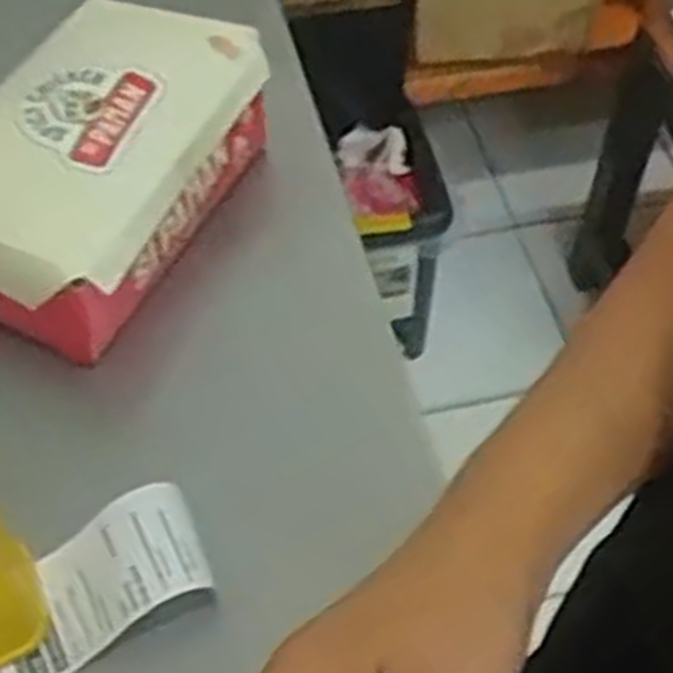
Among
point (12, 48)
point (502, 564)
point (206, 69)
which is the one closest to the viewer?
point (502, 564)

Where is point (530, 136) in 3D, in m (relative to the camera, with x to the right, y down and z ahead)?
(0.324, -0.334, 1.911)

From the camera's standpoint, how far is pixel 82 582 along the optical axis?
0.481 metres

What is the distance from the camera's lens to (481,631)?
34.8cm

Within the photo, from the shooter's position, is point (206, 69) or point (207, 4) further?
point (207, 4)

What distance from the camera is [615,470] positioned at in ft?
1.172

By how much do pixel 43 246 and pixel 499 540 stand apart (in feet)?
0.875

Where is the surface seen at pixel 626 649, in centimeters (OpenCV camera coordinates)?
(14.5, 15.6, 55.9)

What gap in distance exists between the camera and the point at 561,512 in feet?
1.163

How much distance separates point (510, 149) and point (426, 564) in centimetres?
158.9

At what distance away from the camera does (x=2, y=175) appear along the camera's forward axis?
0.540 m

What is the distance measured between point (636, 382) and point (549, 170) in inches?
61.80

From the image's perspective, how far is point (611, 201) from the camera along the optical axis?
1.567 meters

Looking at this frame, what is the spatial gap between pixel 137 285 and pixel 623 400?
27.6cm

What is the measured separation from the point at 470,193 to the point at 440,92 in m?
0.302

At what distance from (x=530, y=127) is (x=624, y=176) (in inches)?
15.54

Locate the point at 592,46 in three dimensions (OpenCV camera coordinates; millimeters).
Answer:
(349, -395, 1563)

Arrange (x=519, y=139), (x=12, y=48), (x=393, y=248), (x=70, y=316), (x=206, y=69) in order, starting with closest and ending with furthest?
(x=70, y=316), (x=206, y=69), (x=12, y=48), (x=393, y=248), (x=519, y=139)

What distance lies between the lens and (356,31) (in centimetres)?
139.8

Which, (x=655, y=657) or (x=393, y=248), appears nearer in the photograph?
(x=655, y=657)

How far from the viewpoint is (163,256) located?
574 millimetres

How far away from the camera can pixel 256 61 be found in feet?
2.009
